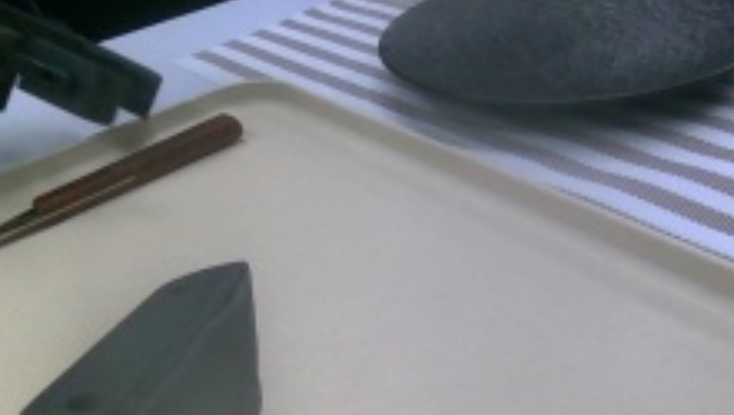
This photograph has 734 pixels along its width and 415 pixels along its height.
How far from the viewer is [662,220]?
25.4cm

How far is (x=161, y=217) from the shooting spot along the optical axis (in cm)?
31.9

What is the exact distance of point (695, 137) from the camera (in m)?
0.299

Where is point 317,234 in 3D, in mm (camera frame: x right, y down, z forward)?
(-18, 11, 286)

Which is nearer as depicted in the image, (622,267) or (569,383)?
(569,383)

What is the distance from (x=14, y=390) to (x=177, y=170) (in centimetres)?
13.9

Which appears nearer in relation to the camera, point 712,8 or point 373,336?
point 373,336

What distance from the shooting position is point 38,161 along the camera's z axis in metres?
0.365

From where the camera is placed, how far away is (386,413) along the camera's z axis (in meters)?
0.200

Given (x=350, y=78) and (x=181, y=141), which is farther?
(x=350, y=78)

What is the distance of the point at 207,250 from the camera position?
29.0 centimetres

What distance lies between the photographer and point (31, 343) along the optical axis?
0.261m

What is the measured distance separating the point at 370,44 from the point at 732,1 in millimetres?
215

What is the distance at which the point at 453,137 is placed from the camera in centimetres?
33.9

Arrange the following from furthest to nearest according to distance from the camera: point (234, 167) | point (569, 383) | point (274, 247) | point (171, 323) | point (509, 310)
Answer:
point (234, 167) → point (274, 247) → point (509, 310) → point (569, 383) → point (171, 323)

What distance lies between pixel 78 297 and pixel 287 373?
10.1 cm

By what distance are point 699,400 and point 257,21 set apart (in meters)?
0.441

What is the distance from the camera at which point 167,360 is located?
0.074 metres

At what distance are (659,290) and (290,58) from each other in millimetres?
307

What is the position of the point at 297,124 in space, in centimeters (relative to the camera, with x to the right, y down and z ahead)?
(-3.3, -4.1, 37.5)

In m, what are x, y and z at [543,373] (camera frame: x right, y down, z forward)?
(0.051, 0.048, 0.201)

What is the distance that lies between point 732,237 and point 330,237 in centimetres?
14.7

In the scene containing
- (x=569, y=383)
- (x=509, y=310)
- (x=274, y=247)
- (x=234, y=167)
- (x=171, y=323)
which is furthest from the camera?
(x=234, y=167)
